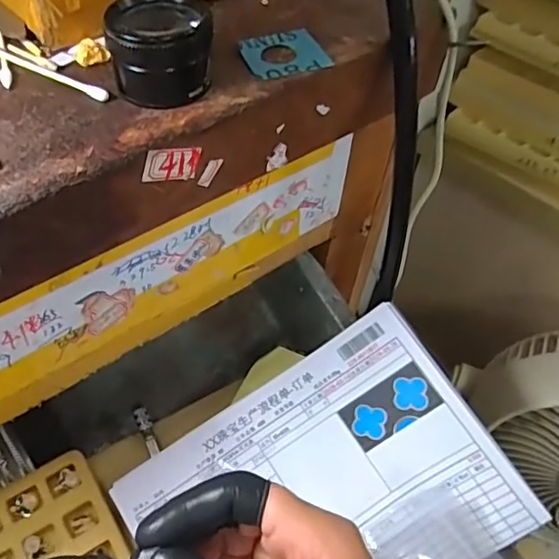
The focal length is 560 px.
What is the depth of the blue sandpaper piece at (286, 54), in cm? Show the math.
Edges: (244, 62), (321, 47)
Physical size ≈ 3.4 cm
Apparent size = √((321 - 244)² + (62 - 47)²) = 78 px
Depth = focal length · physical size / apparent size = 560 · 3.4 / 78 = 24.4 cm
